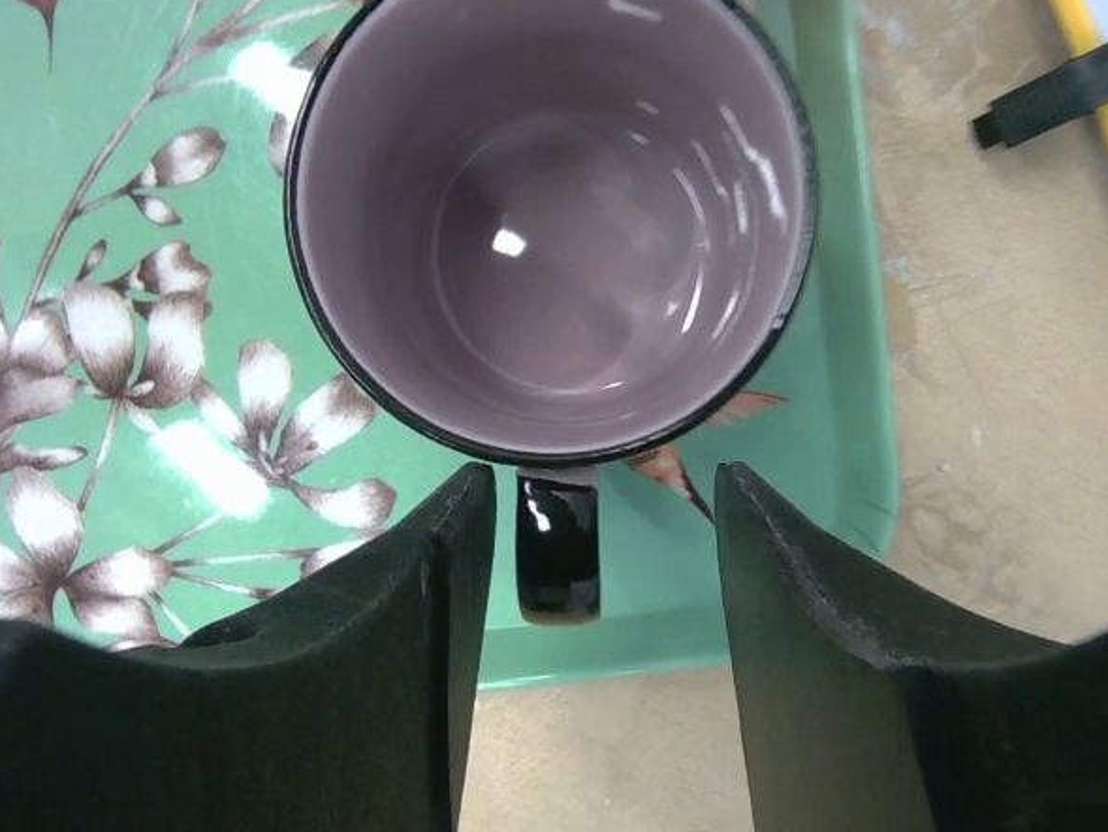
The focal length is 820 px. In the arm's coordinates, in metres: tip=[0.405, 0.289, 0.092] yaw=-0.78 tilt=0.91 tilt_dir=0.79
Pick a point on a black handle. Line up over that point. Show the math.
Black handle: at (555, 501)
Going straight down, the gripper lands at: (604, 476)
Gap right in the image ~ -0.008 m
Gap up in the image ~ -0.003 m
Image right, in the arm's axes = (cos(yaw), sin(yaw)) = (cos(-0.78), sin(-0.78)) = (0.711, -0.703)
Image up, in the arm's axes = (-sin(yaw), cos(yaw)) = (0.703, 0.711)
Move = gap right * image right + gap up * image up = -0.008 * (0.711, -0.703) + (-0.003) * (0.703, 0.711) = (-0.008, 0.003) m
Target = tip + move = (0.405, 0.289) + (-0.008, 0.003) = (0.397, 0.292) m
Distance to move = sqrt((-0.008)**2 + 0.003**2) = 0.009 m
Already lined up (within 0.02 m)? 0.009 < 0.02, so yes
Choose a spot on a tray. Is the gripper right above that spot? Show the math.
Tray: at (42, 183)
Going straight down, the gripper lands at: (604, 476)
Gap right in the image ~ -0.152 m
Gap up in the image ~ 0.074 m
Image right, in the arm's axes = (cos(yaw), sin(yaw)) = (cos(-0.78), sin(-0.78)) = (0.711, -0.703)
Image up, in the arm's axes = (-sin(yaw), cos(yaw)) = (0.703, 0.711)
Move = gap right * image right + gap up * image up = -0.152 * (0.711, -0.703) + 0.074 * (0.703, 0.711) = (-0.056, 0.159) m
Target = tip + move = (0.405, 0.289) + (-0.056, 0.159) = (0.349, 0.448) m
Distance to move = sqrt((-0.056)**2 + 0.159**2) = 0.169 m
Lined up (within 0.02 m)? 0.169 >= 0.02, so no
